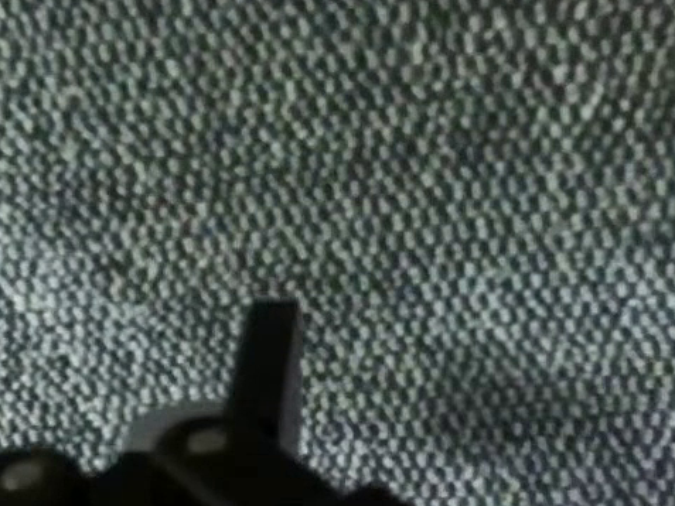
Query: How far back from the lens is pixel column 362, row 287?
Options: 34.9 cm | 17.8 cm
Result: 17.8 cm
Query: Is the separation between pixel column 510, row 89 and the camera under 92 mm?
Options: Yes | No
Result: No
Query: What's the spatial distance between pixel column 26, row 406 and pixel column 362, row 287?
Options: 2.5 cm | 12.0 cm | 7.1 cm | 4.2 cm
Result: 7.1 cm
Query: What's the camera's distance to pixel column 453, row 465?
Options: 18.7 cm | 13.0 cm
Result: 18.7 cm
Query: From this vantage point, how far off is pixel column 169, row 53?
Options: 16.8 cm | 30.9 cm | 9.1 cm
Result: 16.8 cm
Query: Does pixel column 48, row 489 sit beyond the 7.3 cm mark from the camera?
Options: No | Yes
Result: Yes
